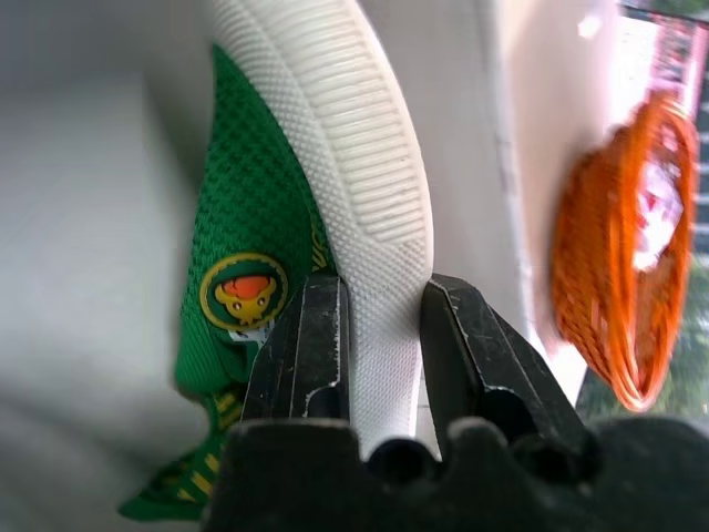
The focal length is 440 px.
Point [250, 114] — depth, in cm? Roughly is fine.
8

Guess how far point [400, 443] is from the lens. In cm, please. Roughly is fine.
6

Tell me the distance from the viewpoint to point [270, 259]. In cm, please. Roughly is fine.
10

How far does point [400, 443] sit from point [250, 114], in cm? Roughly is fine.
6

